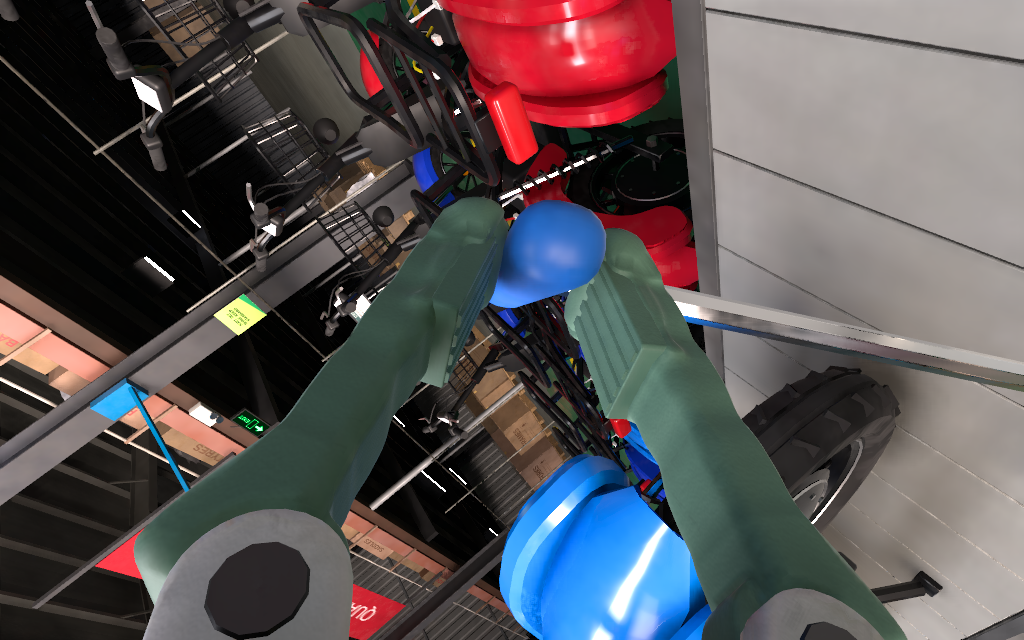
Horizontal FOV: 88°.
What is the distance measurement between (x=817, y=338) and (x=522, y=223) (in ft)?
0.383

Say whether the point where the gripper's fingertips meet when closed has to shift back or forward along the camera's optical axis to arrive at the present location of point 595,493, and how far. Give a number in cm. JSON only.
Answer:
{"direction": "forward", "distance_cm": 33.6}

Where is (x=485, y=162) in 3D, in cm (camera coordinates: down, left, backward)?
(-21.2, 3.6, -71.0)

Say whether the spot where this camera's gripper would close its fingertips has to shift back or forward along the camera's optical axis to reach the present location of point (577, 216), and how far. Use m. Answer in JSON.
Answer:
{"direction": "back", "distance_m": 0.031}

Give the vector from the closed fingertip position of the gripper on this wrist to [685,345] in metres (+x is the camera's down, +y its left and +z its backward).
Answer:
(0.019, -0.029, 0.028)

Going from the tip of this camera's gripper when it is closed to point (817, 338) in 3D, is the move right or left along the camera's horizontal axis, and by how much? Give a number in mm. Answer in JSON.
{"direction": "right", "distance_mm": 91}

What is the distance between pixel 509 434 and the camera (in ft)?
31.168

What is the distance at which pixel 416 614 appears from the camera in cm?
889.4

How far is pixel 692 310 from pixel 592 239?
0.239ft

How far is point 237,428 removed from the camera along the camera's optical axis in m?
5.295

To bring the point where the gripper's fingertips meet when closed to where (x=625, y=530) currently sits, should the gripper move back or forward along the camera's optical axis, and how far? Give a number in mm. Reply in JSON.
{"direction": "forward", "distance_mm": 283}

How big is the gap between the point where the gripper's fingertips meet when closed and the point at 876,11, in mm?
389

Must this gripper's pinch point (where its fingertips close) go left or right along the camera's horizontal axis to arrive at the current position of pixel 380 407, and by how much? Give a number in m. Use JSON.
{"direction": "left", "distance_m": 0.026}

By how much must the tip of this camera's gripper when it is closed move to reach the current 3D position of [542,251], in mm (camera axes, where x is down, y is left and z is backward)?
(1, 1, 32)

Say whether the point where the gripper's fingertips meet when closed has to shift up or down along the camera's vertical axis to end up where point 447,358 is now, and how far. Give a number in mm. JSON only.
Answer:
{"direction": "down", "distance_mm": 22}

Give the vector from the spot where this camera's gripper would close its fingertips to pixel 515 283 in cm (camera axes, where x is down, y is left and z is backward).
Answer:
(0.5, 0.6, 1.0)

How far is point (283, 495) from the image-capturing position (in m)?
0.063

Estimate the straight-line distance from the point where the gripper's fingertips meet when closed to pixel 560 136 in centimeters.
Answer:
138.1

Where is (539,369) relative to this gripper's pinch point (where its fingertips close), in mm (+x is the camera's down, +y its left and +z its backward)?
(155, -72, -1365)

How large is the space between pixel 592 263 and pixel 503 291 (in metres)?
0.052
